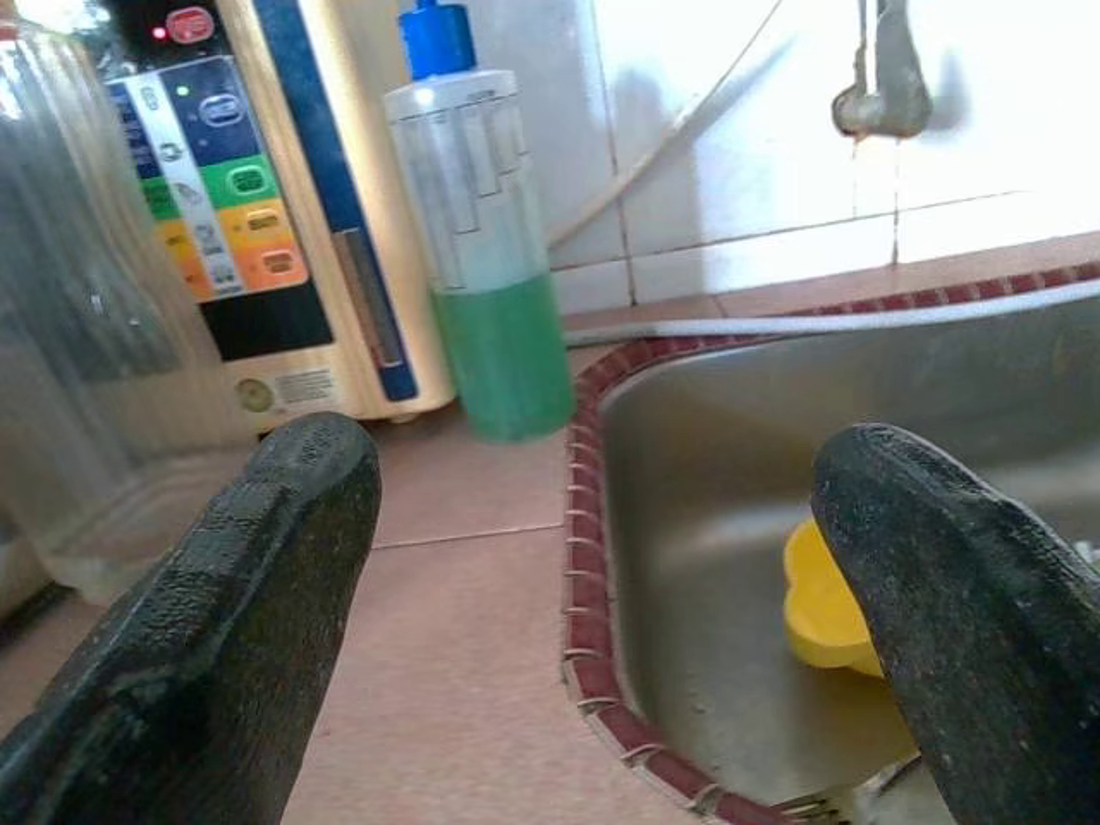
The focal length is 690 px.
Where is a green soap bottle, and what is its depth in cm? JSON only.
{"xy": [490, 258], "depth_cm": 31.4}
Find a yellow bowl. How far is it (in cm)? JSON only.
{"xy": [827, 602], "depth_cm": 36.6}
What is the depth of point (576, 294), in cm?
51.5
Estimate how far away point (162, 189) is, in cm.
31.0
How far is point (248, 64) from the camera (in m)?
0.29
